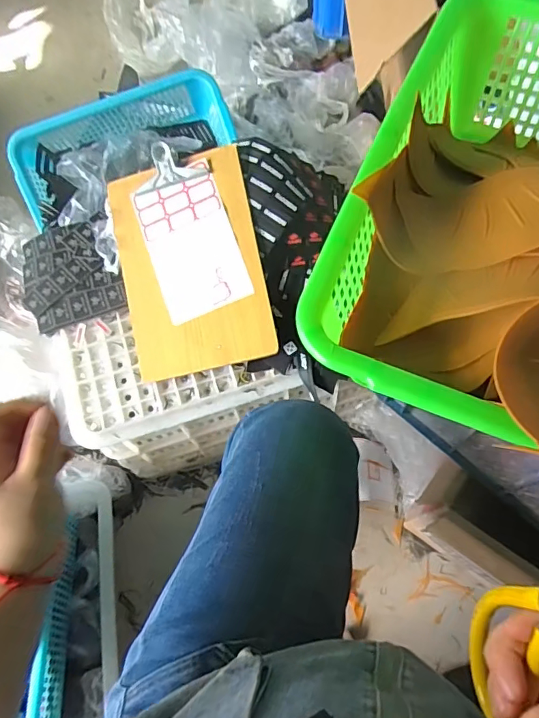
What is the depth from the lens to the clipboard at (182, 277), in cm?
67.2
